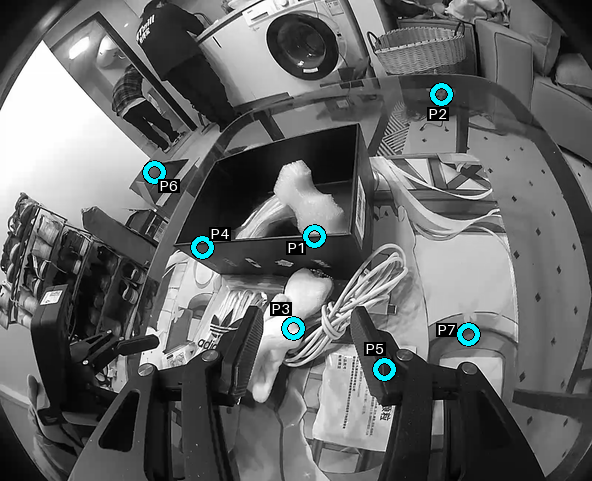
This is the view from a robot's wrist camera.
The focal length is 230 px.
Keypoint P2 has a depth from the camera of 29.9 centimetres.
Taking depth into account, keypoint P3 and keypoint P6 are 146.1 centimetres apart.
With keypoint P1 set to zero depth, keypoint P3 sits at 2.8 centimetres.
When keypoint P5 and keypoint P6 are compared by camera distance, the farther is keypoint P6.
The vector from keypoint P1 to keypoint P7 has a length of 13.5 centimetres.
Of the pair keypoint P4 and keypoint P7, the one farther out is keypoint P4.
